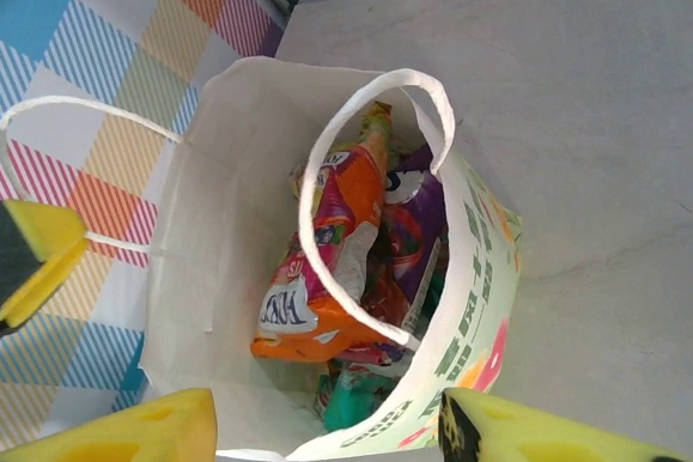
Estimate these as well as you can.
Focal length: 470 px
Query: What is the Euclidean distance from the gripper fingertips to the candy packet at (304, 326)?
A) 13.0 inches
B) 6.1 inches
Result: B) 6.1 inches
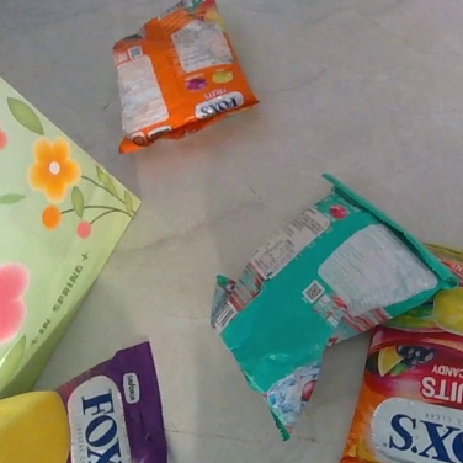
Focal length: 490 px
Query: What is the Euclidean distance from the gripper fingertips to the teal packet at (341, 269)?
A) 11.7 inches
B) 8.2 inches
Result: B) 8.2 inches
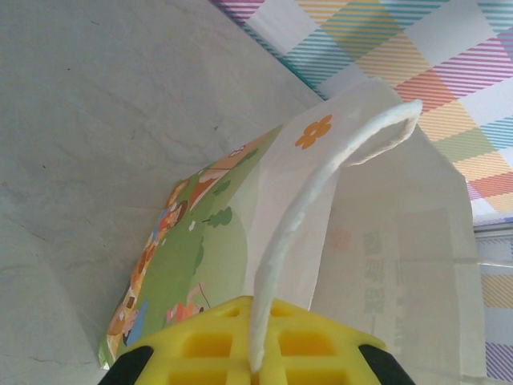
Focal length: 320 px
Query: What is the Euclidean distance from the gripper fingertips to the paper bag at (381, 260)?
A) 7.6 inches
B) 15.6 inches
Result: A) 7.6 inches
